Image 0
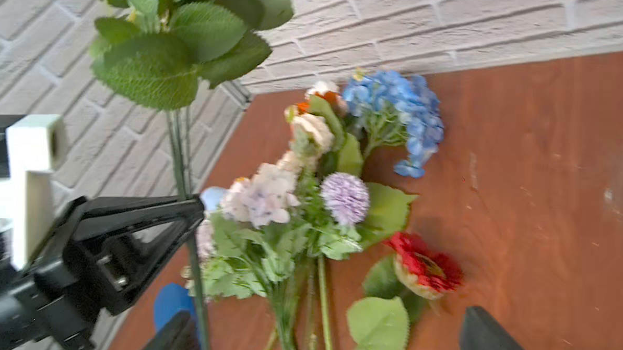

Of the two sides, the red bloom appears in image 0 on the right.
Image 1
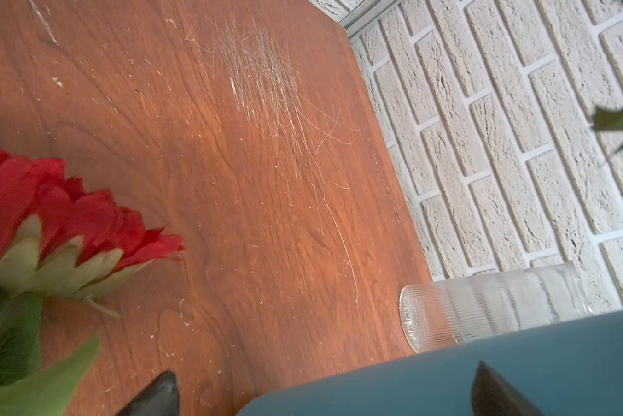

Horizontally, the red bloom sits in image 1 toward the left.
